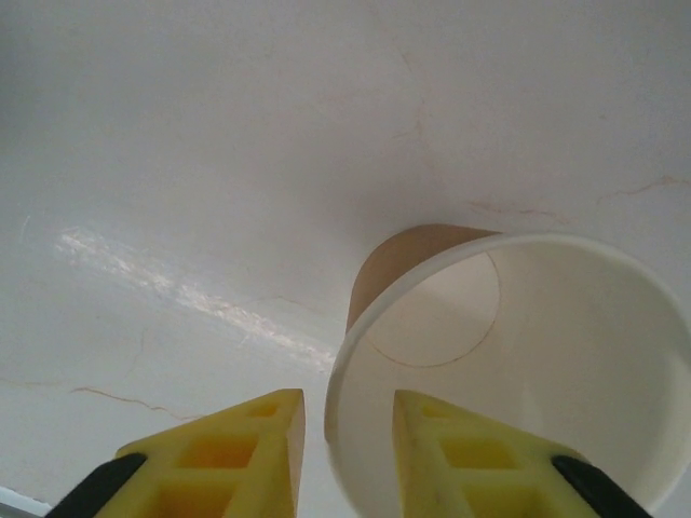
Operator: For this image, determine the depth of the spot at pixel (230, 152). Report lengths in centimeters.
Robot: The camera is 16.7 centimeters from the spot at pixel (230, 152).
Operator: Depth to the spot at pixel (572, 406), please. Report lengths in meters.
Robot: Roughly 0.124 meters from the viewpoint.
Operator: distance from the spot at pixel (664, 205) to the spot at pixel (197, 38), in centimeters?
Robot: Straight line: 20.1 centimeters.
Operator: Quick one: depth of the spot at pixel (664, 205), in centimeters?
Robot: The depth is 17.8 centimeters.
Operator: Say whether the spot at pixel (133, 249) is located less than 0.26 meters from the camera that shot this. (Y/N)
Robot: Y
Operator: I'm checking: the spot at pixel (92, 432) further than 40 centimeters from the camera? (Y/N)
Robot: N
